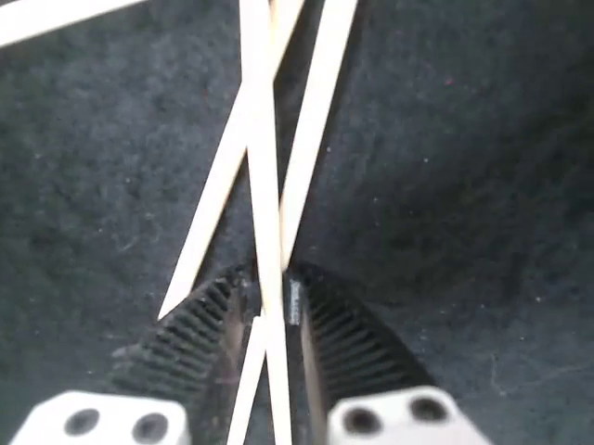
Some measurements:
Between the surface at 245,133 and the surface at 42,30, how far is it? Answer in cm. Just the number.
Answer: 4.4
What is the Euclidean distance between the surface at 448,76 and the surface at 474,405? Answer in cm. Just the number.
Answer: 11.3
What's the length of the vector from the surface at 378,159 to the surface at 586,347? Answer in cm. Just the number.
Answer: 9.5
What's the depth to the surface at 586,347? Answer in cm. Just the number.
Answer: 13.1
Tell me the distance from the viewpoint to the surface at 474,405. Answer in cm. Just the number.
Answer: 14.4
